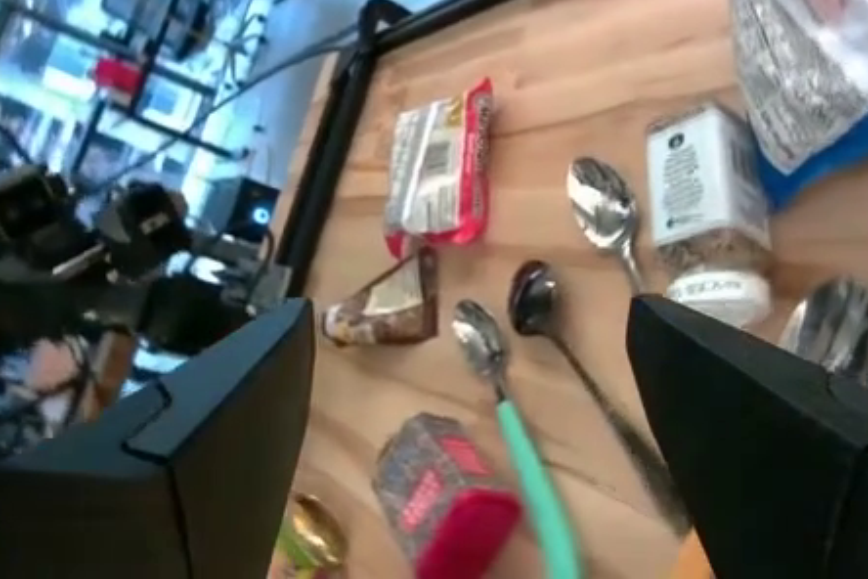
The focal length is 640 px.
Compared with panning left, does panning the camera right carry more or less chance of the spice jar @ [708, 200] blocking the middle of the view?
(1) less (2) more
2
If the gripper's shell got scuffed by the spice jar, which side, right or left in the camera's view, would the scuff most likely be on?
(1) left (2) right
2
